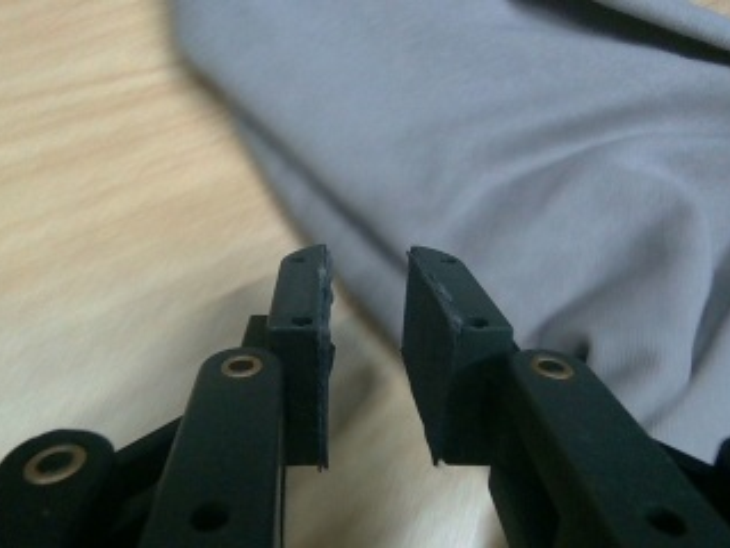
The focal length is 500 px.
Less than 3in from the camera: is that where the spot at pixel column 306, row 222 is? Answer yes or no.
no
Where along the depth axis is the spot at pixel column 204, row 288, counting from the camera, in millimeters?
approx. 119mm
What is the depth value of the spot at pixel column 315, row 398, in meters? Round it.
approx. 0.08m
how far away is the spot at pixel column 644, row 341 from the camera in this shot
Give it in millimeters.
approx. 115mm
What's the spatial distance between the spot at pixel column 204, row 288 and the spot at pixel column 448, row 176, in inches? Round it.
approx. 3in
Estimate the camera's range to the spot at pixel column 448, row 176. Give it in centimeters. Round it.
approx. 14cm
